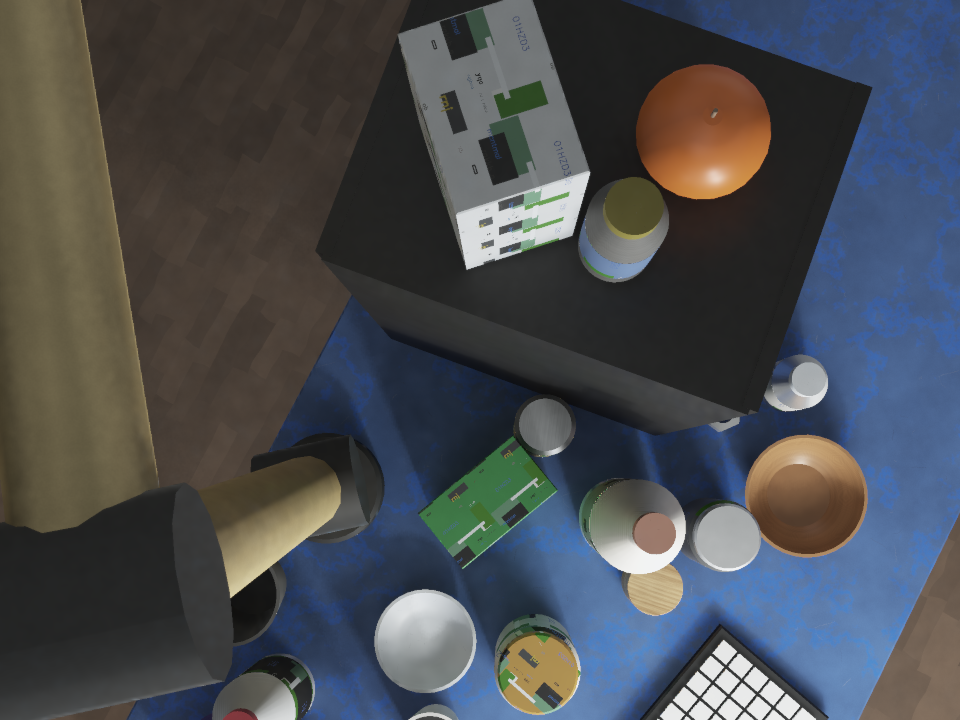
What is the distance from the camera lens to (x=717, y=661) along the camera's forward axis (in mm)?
1195

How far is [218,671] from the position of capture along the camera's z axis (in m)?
0.493

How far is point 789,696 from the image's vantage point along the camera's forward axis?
3.908 feet

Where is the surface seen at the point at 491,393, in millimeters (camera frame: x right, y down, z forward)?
(11, 32, 1235)

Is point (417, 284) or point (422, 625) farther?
point (422, 625)

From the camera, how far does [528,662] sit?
1092mm

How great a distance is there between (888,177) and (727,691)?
516 millimetres

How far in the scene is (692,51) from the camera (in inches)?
30.58

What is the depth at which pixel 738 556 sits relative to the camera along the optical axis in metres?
1.094

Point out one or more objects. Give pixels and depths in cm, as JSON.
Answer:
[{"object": "jar", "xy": [720, 534], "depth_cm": 109.6}, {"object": "cylinder", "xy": [654, 590], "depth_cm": 115.3}]

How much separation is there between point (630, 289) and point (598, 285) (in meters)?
0.019

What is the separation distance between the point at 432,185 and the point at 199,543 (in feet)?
1.085

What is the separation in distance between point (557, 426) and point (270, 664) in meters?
0.338

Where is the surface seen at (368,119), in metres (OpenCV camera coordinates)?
(-0.068, -0.146, 0.777)

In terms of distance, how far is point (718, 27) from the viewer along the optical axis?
1.261 meters

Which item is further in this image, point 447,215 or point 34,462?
point 447,215

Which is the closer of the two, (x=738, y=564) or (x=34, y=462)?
(x=34, y=462)

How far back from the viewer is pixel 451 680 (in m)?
1.188
